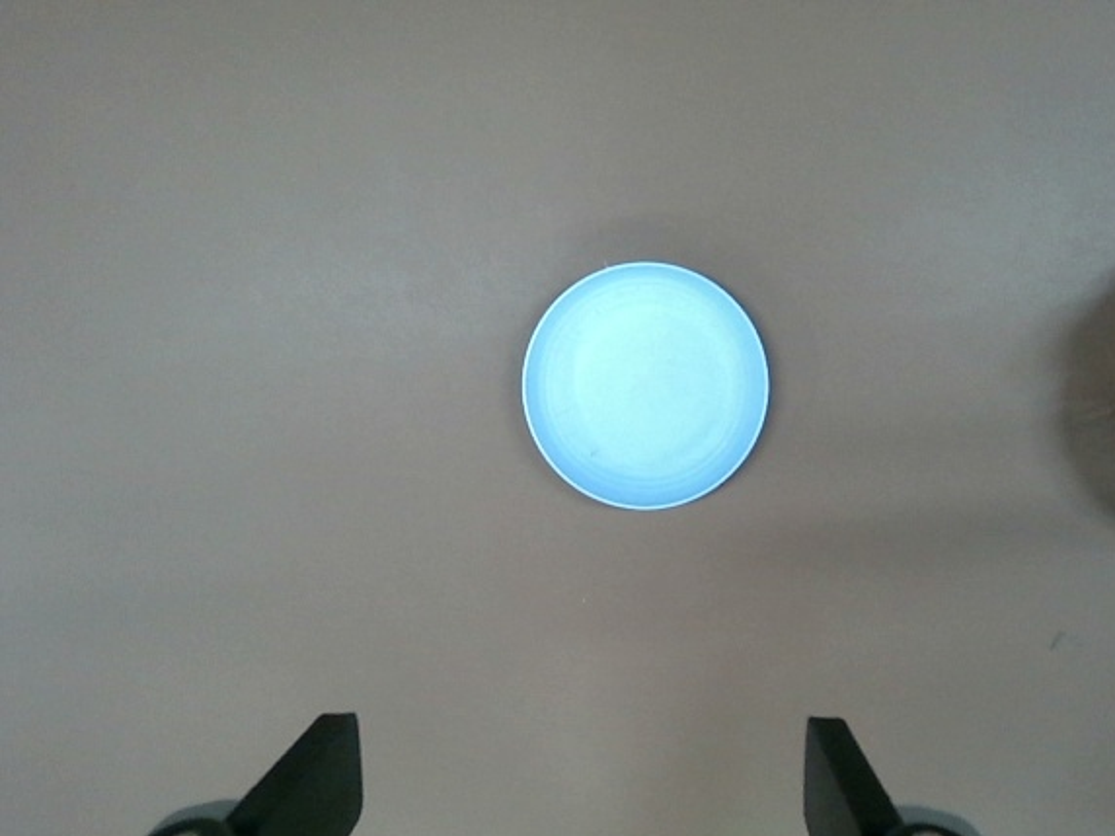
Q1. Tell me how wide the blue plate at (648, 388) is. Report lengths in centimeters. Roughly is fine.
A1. Approximately 20 centimeters.

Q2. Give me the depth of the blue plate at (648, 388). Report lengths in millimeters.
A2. The blue plate at (648, 388) sits about 625 millimeters away.

